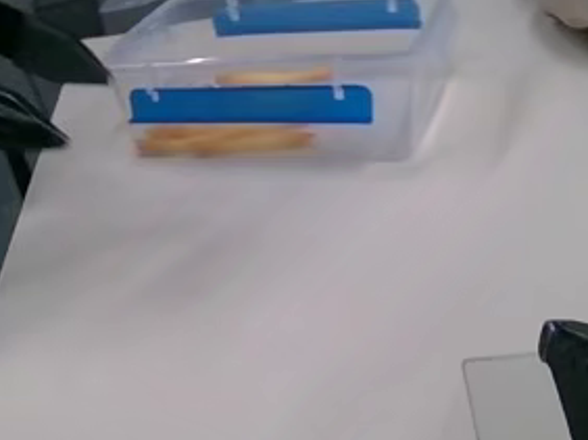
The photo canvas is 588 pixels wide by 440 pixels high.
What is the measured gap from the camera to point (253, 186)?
47.5 centimetres

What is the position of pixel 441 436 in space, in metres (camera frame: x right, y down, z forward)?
(0.052, 0.077, 0.292)

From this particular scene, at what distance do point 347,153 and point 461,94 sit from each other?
0.099 metres

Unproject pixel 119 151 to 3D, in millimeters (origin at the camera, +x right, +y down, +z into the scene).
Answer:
(-115, -45, 537)

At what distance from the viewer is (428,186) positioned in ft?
1.464

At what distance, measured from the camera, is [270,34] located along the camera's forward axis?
0.588 metres

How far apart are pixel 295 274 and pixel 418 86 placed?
13.3cm

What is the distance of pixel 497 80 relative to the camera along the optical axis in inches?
21.24

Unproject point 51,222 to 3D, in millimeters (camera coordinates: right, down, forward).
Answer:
(-141, 1, 470)

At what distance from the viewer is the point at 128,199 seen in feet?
1.585

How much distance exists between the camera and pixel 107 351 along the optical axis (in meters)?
0.364

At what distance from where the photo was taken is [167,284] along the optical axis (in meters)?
0.403

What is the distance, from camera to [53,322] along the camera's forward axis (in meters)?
0.388

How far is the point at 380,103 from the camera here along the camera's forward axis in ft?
1.483
